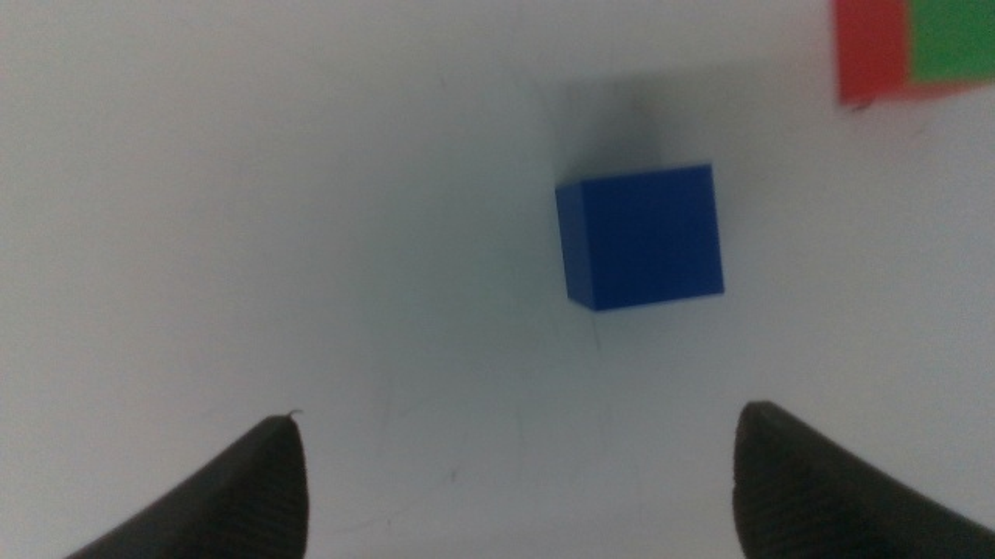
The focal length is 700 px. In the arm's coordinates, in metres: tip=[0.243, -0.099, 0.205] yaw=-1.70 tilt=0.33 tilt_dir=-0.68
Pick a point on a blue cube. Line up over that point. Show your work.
Blue cube: at (638, 218)
Going straight down, the gripper lands at: (433, 316)
Error right in the image ≈ 0.072 m
Error up in the image ≈ 0.040 m
Image right, in the arm's axes = (cos(yaw), sin(yaw)) = (cos(-1.70), sin(-1.70)) = (-0.129, -0.992)
Image up, in the arm's axes = (-sin(yaw), cos(yaw)) = (0.992, -0.129)
Move = error right × image right + error up × image up = 0.072 × (-0.129, -0.992) + 0.040 × (0.992, -0.129) = (0.030, -0.077) m
Target = tip + move = (0.243, -0.099) + (0.030, -0.077) = (0.273, -0.176) m
Length of the move = √(0.030² + (-0.077)²) = 0.083 m
Already lined up (within 0.02 m)? 0.083 ≥ 0.02, so no
